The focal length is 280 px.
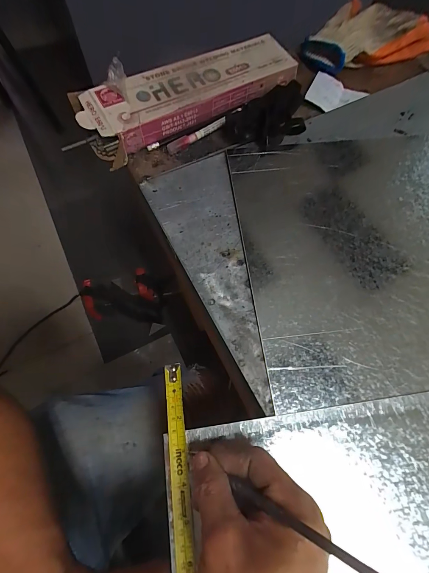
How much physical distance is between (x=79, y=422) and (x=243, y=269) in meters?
0.29

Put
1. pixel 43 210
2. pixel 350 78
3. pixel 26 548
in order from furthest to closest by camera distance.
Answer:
pixel 43 210 > pixel 350 78 > pixel 26 548

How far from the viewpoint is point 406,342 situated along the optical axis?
28.5 cm

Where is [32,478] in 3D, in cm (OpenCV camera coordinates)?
(-16.4, 17.3, 25.2)

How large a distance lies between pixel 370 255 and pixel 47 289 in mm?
2258

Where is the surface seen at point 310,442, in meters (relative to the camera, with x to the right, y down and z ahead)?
(0.084, 0.137, 0.245)

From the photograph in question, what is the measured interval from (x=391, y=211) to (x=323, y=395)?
0.25 metres

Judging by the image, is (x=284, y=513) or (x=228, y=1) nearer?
(x=284, y=513)

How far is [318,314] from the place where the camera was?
0.30m

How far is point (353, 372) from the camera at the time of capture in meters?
0.27

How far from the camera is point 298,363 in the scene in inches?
10.77

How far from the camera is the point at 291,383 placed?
266mm

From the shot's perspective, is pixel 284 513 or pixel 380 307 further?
pixel 380 307

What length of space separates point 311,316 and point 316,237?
10.2 cm

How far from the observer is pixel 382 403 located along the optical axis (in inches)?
10.09

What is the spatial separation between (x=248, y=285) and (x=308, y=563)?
0.22 m

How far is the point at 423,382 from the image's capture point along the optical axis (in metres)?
0.27

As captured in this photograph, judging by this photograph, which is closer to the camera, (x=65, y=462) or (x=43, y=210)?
(x=65, y=462)

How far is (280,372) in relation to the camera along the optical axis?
270 millimetres

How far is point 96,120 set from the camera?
37.5cm

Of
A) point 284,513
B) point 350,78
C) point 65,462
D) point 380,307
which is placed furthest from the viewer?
point 350,78

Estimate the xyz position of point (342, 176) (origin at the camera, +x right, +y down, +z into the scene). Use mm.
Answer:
(172, -148, 375)

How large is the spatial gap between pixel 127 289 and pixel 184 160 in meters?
0.58
